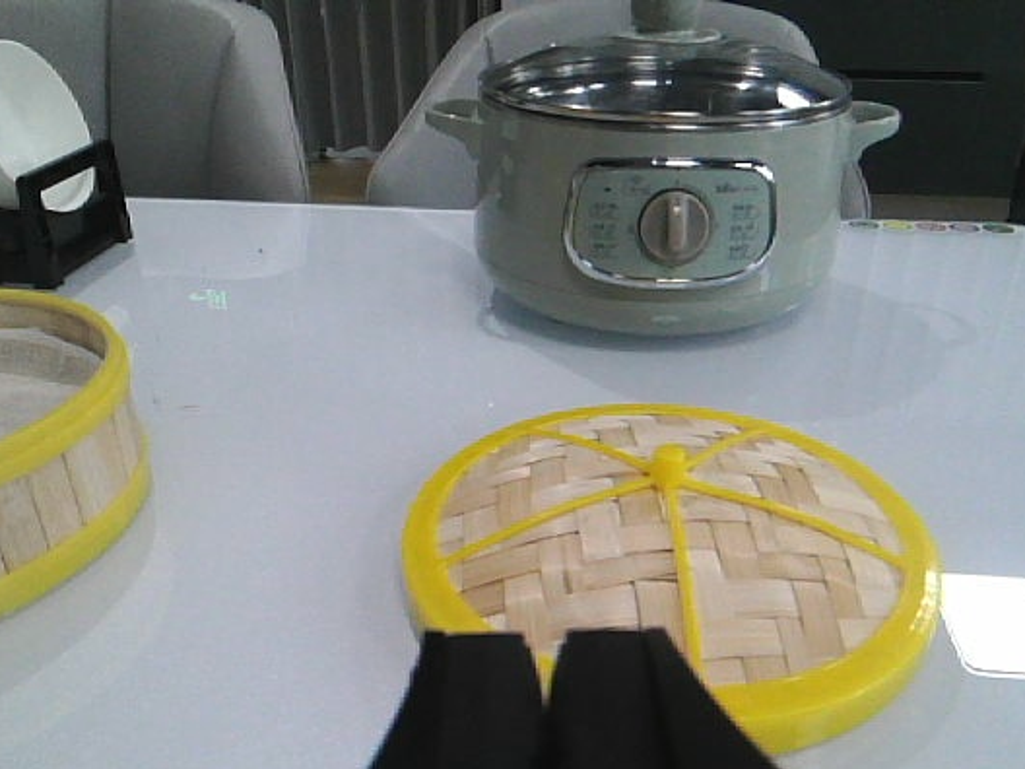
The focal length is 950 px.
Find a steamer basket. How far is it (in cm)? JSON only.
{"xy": [721, 529], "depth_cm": 37.2}
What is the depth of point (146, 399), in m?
0.540
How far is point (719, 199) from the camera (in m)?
0.536
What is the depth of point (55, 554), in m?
0.387
